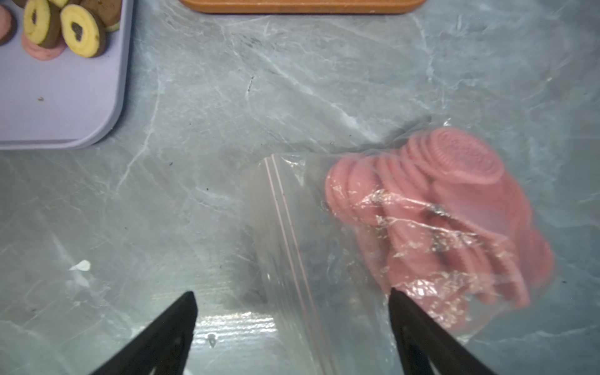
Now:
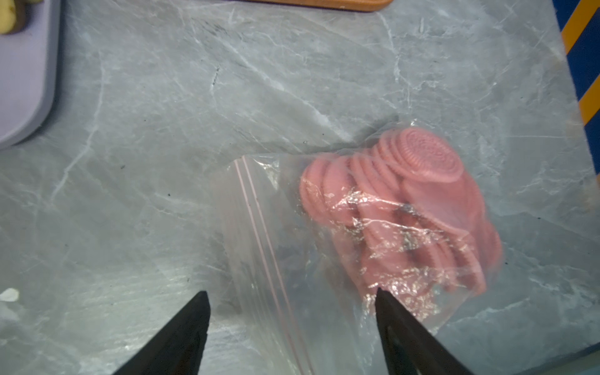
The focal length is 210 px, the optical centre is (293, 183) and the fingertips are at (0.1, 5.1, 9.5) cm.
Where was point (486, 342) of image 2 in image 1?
[537, 369]
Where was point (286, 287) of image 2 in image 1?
[308, 279]
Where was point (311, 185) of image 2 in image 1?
[336, 182]
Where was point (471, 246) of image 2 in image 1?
[510, 253]
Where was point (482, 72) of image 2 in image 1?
[532, 67]
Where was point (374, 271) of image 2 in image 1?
[398, 271]
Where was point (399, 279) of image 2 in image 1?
[426, 281]
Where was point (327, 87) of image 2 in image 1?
[355, 90]
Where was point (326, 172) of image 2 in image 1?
[351, 171]
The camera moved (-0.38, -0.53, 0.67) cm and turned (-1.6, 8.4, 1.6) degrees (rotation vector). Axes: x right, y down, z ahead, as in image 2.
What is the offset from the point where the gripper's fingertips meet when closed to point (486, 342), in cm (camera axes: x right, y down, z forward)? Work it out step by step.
Same point in image 1: (537, 369)
Lens distortion: small
Without the rotation = (537, 369) rotated by (1.6, -8.4, -1.6) degrees = (475, 329)
Shift in y = 329 - 342 = -13 px
Pixels from centre = 329 - 183 = 146 px
Depth = (focal length * move down - pixels from centre * move ahead) / shift = (210 * (-0.53) - 146 * 0.67) / (-13) = (-111.3 - 97.82) / (-13) = -209.12 / (-13) = 16.1 cm
Right of the camera: about 14.9 cm
Down from the camera: about 11.4 cm
Offset = (right, down, depth) - fingertips = (14.9, 11.4, 16.1) - (0.1, 5.1, 9.5) = (14.8, 6.3, 6.6) cm
Between the fingers? no
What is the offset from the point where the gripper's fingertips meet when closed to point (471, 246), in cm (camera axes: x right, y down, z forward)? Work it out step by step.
Same point in image 1: (510, 253)
Lens distortion: small
Without the rotation = (510, 253) rotated by (1.6, -8.4, -1.6) degrees = (455, 234)
Shift in x = 455 - 471 = -16 px
Pixels from centre = 455 - 293 = 162 px
Depth = (focal length * move right - pixels from centre * move ahead) / shift = (210 * (-0.38) - 162 * 0.67) / (-16) = (-79.8 - 108.54) / (-16) = -188.34 / (-16) = 11.8 cm
Right of the camera: about 10.0 cm
Down from the camera: about 3.3 cm
Offset = (right, down, depth) - fingertips = (10.0, 3.3, 11.8) - (0.1, 5.1, 9.5) = (9.9, -1.8, 2.3) cm
Between the fingers? no
